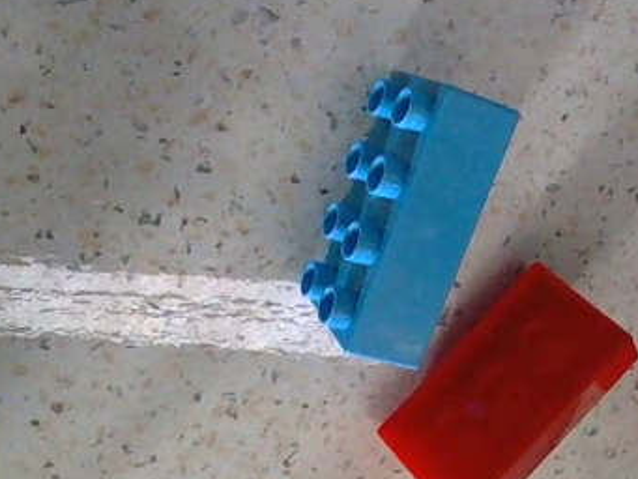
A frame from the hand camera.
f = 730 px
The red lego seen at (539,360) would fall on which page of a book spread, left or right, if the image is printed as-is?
Right.
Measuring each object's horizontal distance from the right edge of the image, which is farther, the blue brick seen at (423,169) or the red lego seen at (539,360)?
The blue brick.
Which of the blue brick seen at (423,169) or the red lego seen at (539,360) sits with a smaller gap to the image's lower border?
The red lego.
